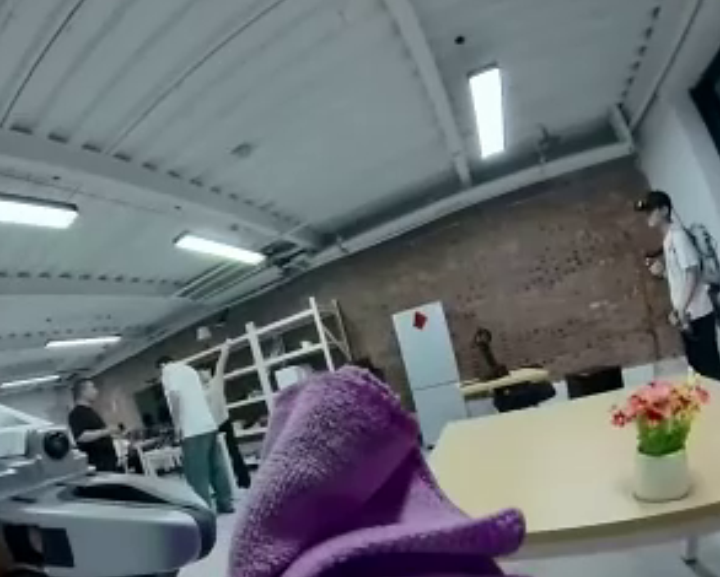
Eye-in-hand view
**Question:** does pixel (536, 192) sit closer to the lens than pixel (357, 92) does
(yes/no)
**Answer:** no

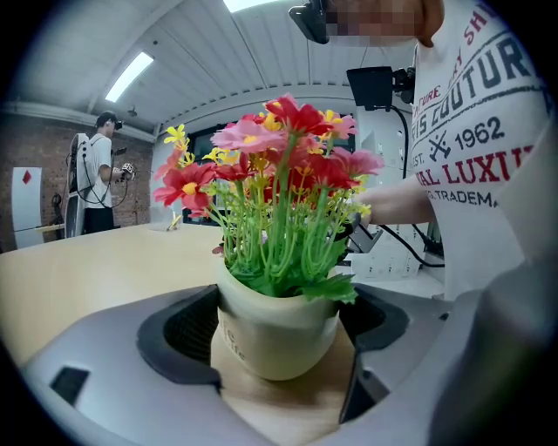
**Question:** does pixel (389, 151) sit closer to the lens than pixel (364, 122) does
(yes/no)
**Answer:** yes

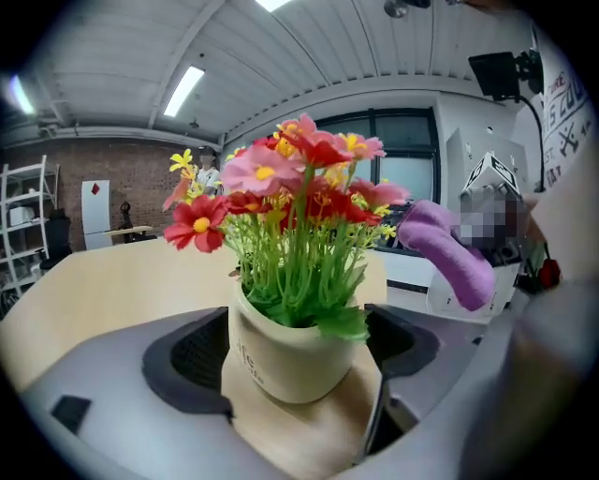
**Question:** does pixel (413, 170) sit closer to the lens than pixel (364, 127) does
(yes/no)
**Answer:** yes

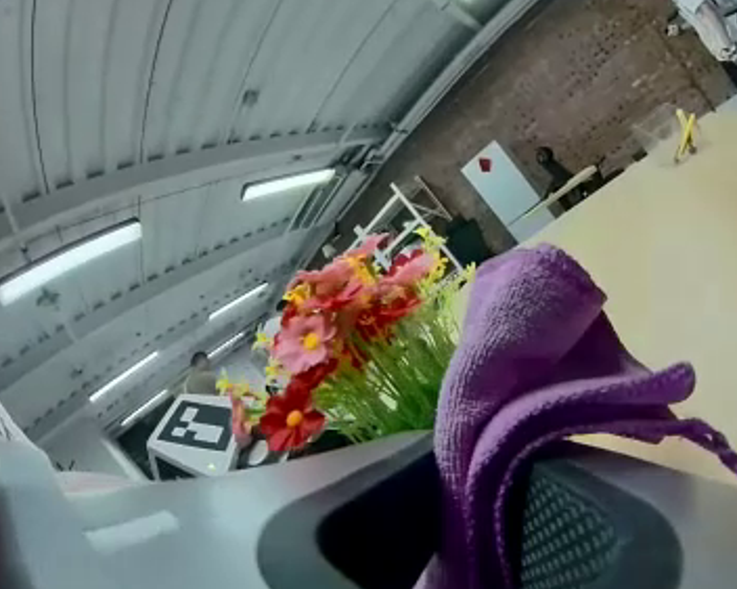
**Question:** does pixel (222, 351) sit closer to the lens than pixel (650, 93) does
(yes/no)
**Answer:** no

